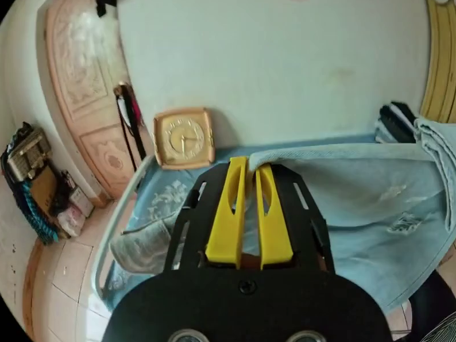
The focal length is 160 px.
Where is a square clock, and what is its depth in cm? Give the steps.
Position in the image: (184, 138)
Edges: (180, 108), (186, 169)
Span in the image = √((186 - 180)² + (169 - 108)²) = 61 px
True span ≈ 44.0 cm
Distance from the camera = focal length · true span / span in the image = 160 · 44.0 / 61 = 115.4 cm
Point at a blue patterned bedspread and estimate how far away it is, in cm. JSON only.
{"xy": [159, 198], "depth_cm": 92.4}
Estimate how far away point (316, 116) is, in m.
1.230
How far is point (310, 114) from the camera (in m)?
1.217
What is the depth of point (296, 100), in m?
1.137
